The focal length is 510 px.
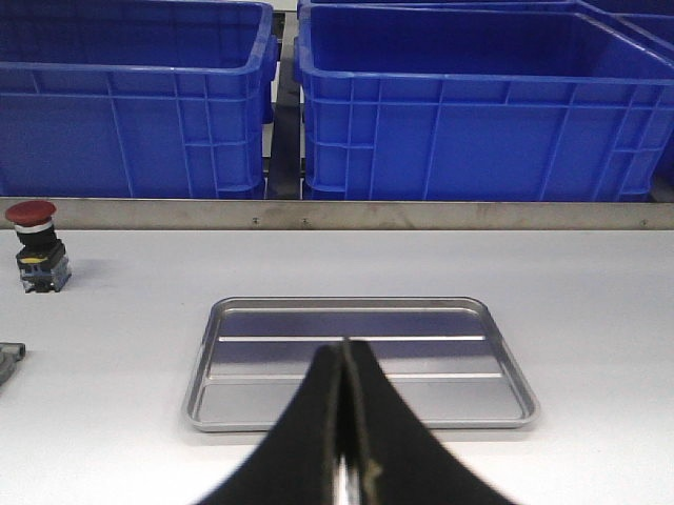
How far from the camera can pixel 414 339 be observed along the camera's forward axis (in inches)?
16.33

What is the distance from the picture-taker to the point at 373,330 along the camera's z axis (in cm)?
42.2

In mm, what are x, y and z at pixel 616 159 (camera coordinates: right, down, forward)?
(299, -89, 566)

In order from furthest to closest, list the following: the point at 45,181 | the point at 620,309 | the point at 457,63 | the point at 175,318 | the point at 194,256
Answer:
1. the point at 457,63
2. the point at 45,181
3. the point at 194,256
4. the point at 620,309
5. the point at 175,318

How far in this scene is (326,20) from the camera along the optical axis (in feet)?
2.41

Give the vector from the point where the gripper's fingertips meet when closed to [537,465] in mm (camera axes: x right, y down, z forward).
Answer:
(121, 107, 206)

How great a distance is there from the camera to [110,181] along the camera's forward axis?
567 mm

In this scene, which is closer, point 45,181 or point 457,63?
point 45,181

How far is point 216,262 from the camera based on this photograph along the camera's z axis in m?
0.52

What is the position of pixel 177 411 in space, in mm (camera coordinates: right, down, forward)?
(-109, 113, 345)

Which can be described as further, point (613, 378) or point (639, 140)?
point (639, 140)

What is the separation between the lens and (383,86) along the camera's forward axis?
0.51 m

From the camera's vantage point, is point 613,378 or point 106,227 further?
point 106,227

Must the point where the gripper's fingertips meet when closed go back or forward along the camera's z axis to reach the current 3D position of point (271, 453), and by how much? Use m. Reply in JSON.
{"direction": "back", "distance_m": 0.044}

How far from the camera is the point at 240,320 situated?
1.418ft

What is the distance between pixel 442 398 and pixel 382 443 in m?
0.31

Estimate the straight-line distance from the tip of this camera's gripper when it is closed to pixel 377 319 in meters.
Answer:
0.32

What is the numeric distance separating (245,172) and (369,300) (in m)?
0.21

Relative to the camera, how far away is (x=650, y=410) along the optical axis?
0.37 meters

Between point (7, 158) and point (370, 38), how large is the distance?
489 mm

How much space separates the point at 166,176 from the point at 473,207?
341 millimetres

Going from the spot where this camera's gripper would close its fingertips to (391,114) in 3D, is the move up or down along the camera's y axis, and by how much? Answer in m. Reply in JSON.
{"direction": "up", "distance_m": 0.162}

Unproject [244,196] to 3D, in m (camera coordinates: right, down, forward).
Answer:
(-0.109, -0.051, 0.582)

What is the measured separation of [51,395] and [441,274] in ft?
1.12

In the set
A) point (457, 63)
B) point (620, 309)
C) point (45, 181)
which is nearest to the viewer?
point (620, 309)

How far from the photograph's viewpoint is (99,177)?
1.851 ft

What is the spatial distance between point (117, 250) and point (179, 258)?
67 mm
